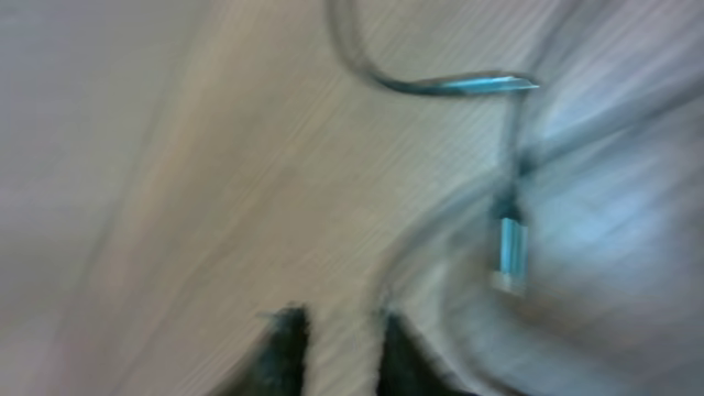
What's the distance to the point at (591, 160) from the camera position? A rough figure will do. 0.12 meters
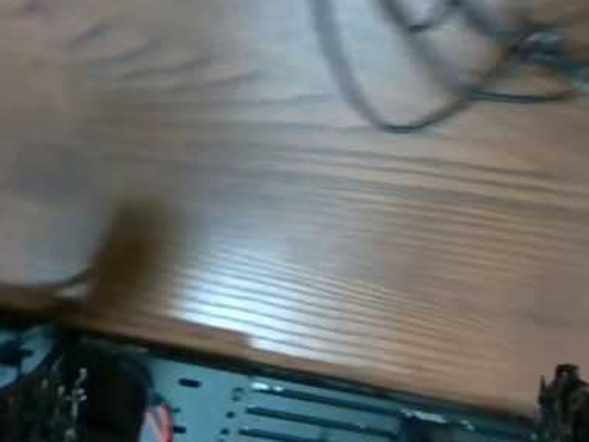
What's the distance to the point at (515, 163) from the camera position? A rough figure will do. 0.36 meters
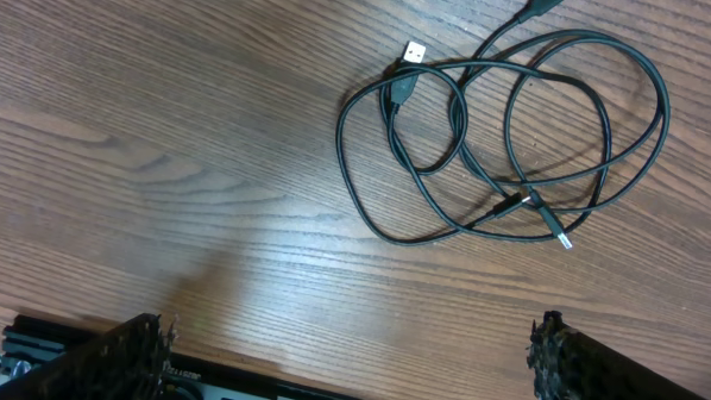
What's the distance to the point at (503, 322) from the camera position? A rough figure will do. 0.37 meters
